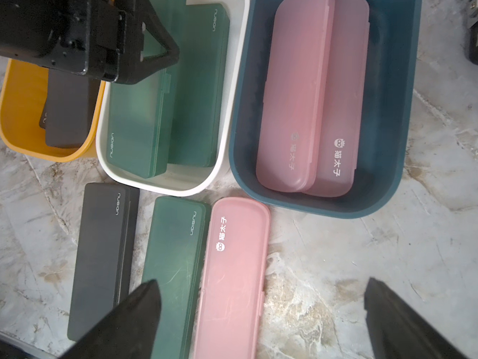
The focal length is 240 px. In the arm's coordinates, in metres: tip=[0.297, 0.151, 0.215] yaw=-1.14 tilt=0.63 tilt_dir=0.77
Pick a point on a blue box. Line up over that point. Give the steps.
Blue box: at (403, 94)
Where the gripper would land: (303, 225)
Error right in the image ≈ 0.096 m
Error up in the image ≈ 0.121 m
Image right, in the arm's axes = (cos(yaw), sin(yaw)) = (cos(-1.14), sin(-1.14)) = (0.418, -0.909)
Image up, in the arm's axes = (-sin(yaw), cos(yaw)) = (0.909, 0.418)
Move = error right · image right + error up · image up = 0.096 · (0.418, -0.909) + 0.121 · (0.909, 0.418) = (0.150, -0.037) m
New position = tip + move = (0.297, 0.151) + (0.150, -0.037) = (0.447, 0.114) m
Distance to move = √(0.150² + (-0.037)²) = 0.154 m
Lined up to begin with (within 0.02 m)? 0.154 ≥ 0.02, so no
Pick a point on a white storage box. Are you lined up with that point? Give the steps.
White storage box: at (164, 188)
Where the gripper would land: (303, 225)
Error right in the image ≈ -0.145 m
Error up in the image ≈ 0.039 m
Image right, in the arm's axes = (cos(yaw), sin(yaw)) = (cos(-1.14), sin(-1.14)) = (0.418, -0.909)
Image up, in the arm's axes = (-sin(yaw), cos(yaw)) = (0.909, 0.418)
Move = error right · image right + error up · image up = -0.145 · (0.418, -0.909) + 0.039 · (0.909, 0.418) = (-0.025, 0.148) m
New position = tip + move = (0.297, 0.151) + (-0.025, 0.148) = (0.272, 0.299) m
Distance to move = √((-0.025)² + 0.148²) = 0.150 m
Lined up (within 0.02 m)? 0.150 ≥ 0.02, so no
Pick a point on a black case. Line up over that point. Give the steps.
Black case: at (68, 112)
Where the gripper would land: (303, 225)
Error right in the image ≈ -0.295 m
Error up in the image ≈ 0.129 m
Image right, in the arm's axes = (cos(yaw), sin(yaw)) = (cos(-1.14), sin(-1.14)) = (0.418, -0.909)
Image up, in the arm's axes = (-sin(yaw), cos(yaw)) = (0.909, 0.418)
Move = error right · image right + error up · image up = -0.295 · (0.418, -0.909) + 0.129 · (0.909, 0.418) = (-0.006, 0.322) m
New position = tip + move = (0.297, 0.151) + (-0.006, 0.322) = (0.291, 0.473) m
Distance to move = √((-0.006)² + 0.322²) = 0.322 m
Lined up to begin with (within 0.02 m)? 0.322 ≥ 0.02, so no
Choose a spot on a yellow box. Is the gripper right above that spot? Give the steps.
Yellow box: at (20, 105)
Where the gripper would land: (303, 225)
Error right in the image ≈ -0.386 m
Error up in the image ≈ 0.146 m
Image right, in the arm's axes = (cos(yaw), sin(yaw)) = (cos(-1.14), sin(-1.14)) = (0.418, -0.909)
Image up, in the arm's axes = (-sin(yaw), cos(yaw)) = (0.909, 0.418)
Move = error right · image right + error up · image up = -0.386 · (0.418, -0.909) + 0.146 · (0.909, 0.418) = (-0.029, 0.412) m
New position = tip + move = (0.297, 0.151) + (-0.029, 0.412) = (0.268, 0.563) m
Distance to move = √((-0.029)² + 0.412²) = 0.413 m
Lined up (within 0.02 m)? 0.413 ≥ 0.02, so no
